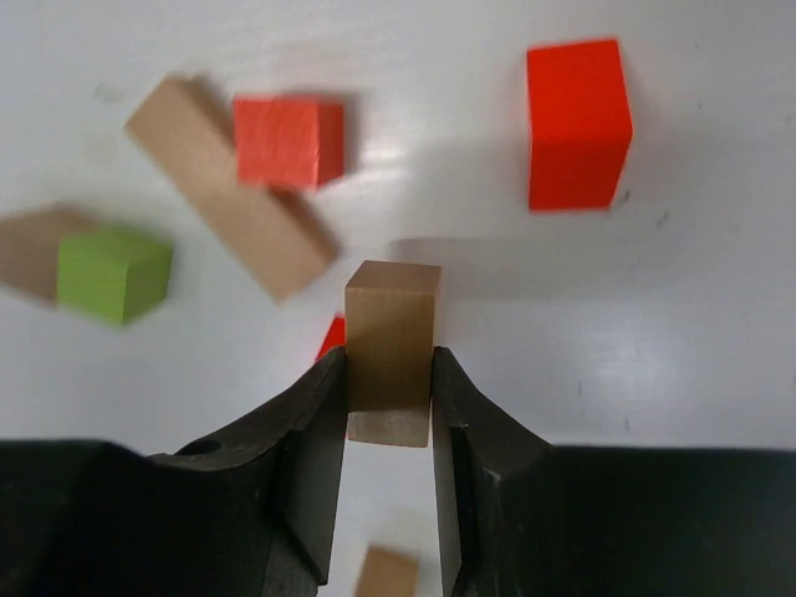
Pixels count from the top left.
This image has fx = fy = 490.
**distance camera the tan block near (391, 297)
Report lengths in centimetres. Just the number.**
13.0

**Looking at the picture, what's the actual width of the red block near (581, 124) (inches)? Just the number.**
1.0

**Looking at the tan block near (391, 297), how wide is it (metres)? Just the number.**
0.023

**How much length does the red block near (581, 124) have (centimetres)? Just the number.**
4.6

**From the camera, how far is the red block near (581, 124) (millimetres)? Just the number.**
125

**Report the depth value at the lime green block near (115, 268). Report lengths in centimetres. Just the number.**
15.8

